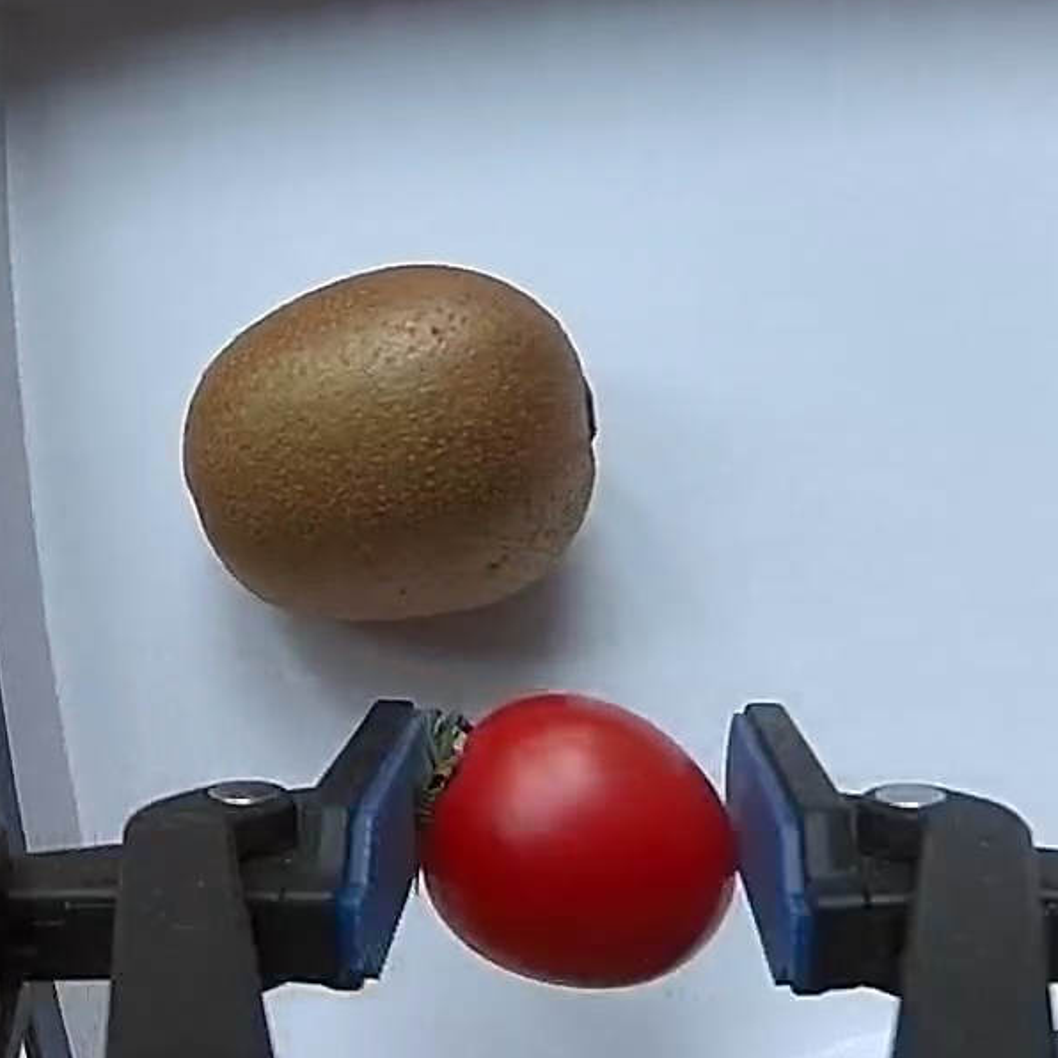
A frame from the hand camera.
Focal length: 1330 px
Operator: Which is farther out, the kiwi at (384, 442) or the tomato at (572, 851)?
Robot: kiwi
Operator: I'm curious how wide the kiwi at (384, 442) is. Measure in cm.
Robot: 5.6
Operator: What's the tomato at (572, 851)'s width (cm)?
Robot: 3.2
